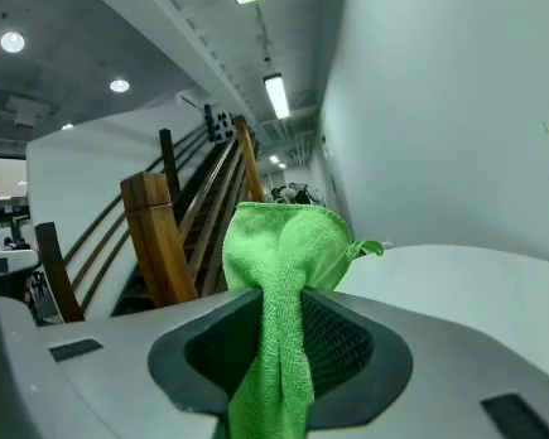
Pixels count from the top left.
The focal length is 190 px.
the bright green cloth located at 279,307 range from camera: 10.6 cm
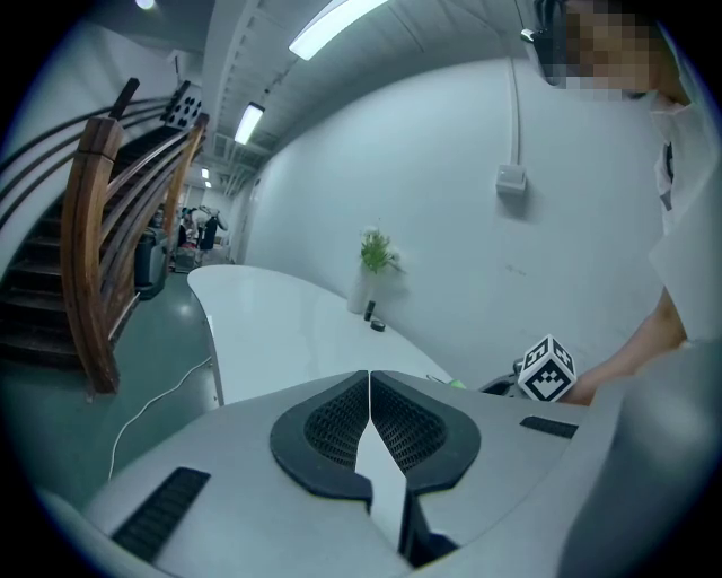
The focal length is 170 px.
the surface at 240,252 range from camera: 272.5 cm
